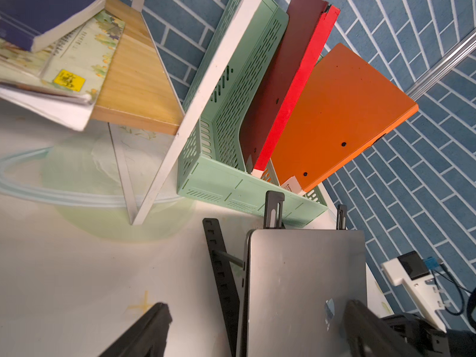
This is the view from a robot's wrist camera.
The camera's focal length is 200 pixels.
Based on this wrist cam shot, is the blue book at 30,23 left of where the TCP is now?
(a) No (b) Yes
b
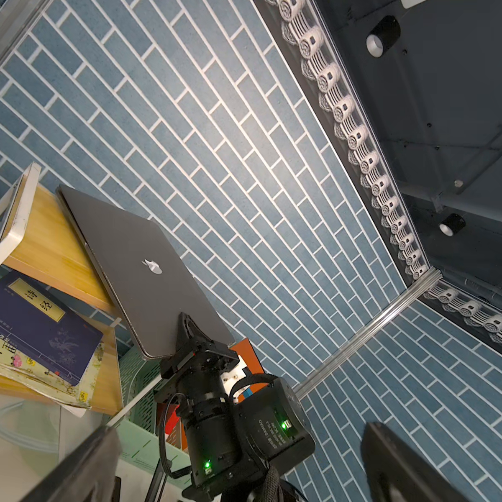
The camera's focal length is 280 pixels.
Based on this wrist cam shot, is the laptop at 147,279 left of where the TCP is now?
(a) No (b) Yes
b
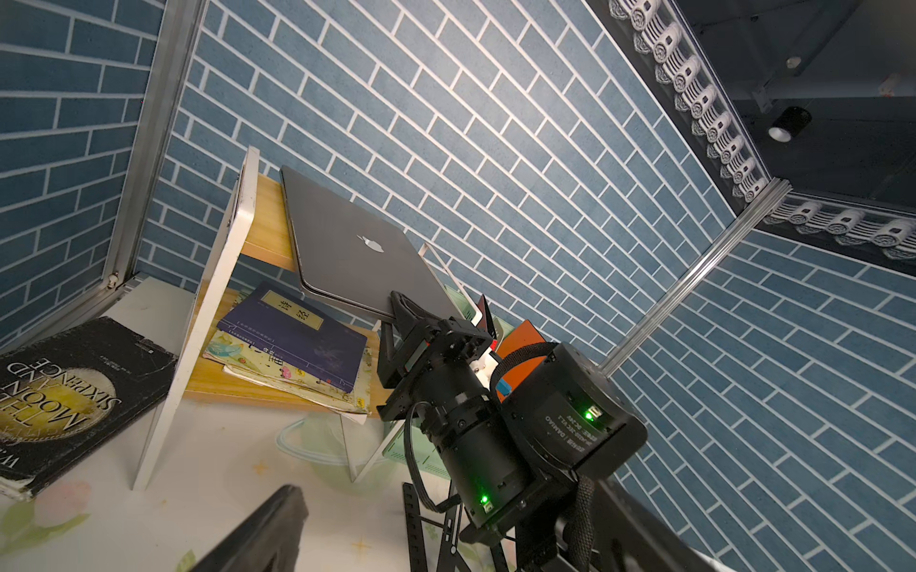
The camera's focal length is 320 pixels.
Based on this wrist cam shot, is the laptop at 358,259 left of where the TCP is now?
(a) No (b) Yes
b
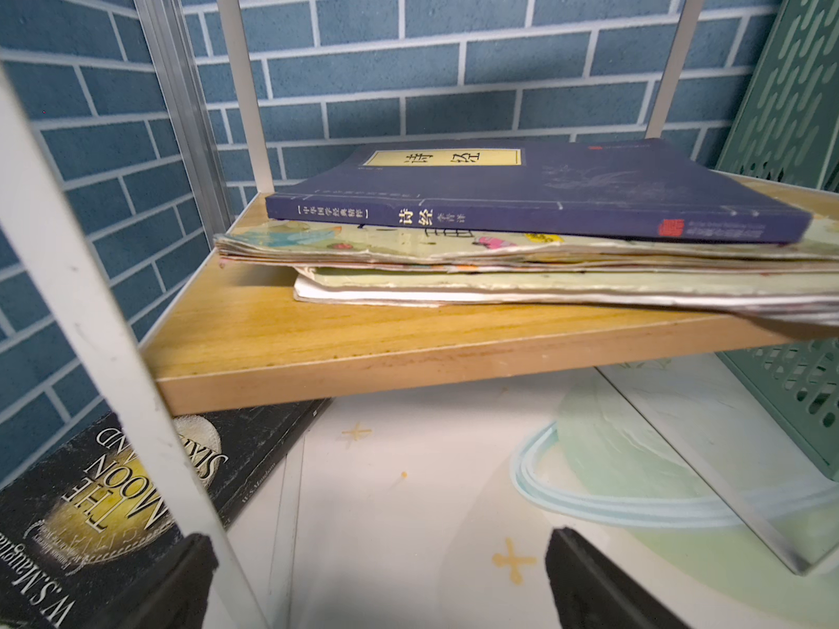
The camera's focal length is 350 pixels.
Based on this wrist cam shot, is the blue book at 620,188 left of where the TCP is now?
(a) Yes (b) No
b
